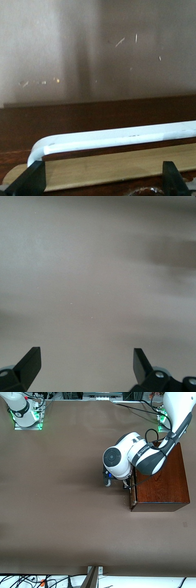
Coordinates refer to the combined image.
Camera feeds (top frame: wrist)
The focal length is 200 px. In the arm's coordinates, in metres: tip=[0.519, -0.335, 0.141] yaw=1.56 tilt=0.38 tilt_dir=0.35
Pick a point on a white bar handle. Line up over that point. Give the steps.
White bar handle: at (130, 135)
Where the gripper would land: (103, 166)
Offset right in the picture: about 0.023 m
Offset up in the picture: about 0.026 m
Picture right, in the arm's axes = (cos(yaw), sin(yaw)) = (cos(1.56), sin(1.56)) = (0.011, 1.000)
Picture up, in the arm's axes = (-sin(yaw), cos(yaw)) = (-1.000, 0.011)
Move = offset right * picture right + offset up * picture up = 0.023 * (0.011, 1.000) + 0.026 * (-1.000, 0.011) = (-0.026, 0.023) m
New position = tip + move = (0.519, -0.335) + (-0.026, 0.023) = (0.493, -0.312) m
Distance to move = sqrt((-0.026)^2 + 0.023^2) = 0.035 m
Lined up already (within 0.02 m)? 0.035 >= 0.02, so no
